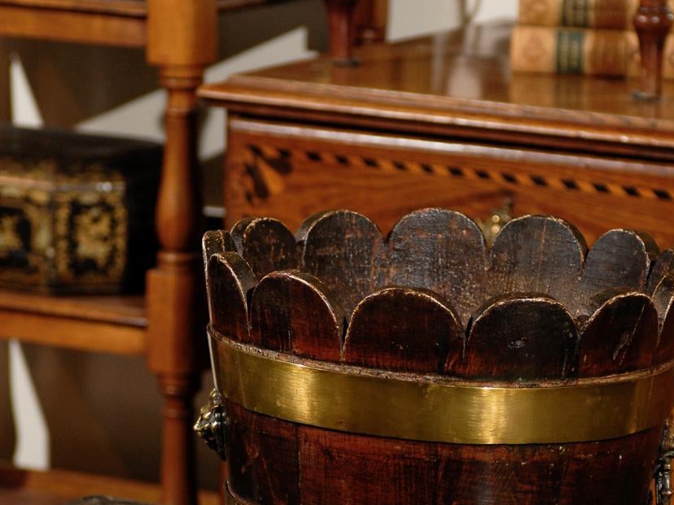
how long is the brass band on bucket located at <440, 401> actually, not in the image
about 25 centimetres
